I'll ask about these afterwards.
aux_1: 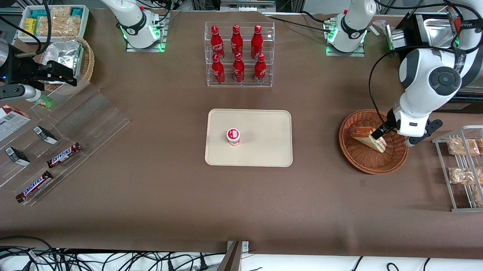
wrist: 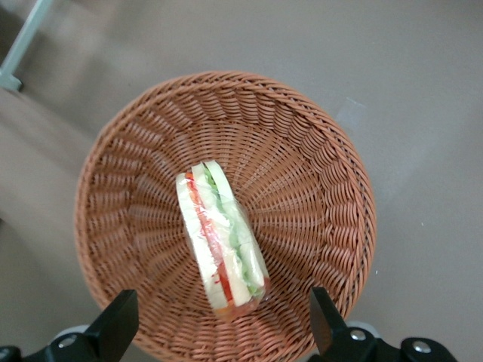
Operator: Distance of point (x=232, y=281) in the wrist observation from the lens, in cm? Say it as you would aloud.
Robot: Twenty-two centimetres
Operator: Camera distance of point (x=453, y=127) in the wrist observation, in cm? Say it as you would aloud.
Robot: Thirty-one centimetres
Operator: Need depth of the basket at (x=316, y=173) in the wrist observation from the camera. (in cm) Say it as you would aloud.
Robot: Thirty-one centimetres
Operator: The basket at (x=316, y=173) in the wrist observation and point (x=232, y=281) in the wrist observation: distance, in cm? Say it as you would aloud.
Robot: Fifteen centimetres
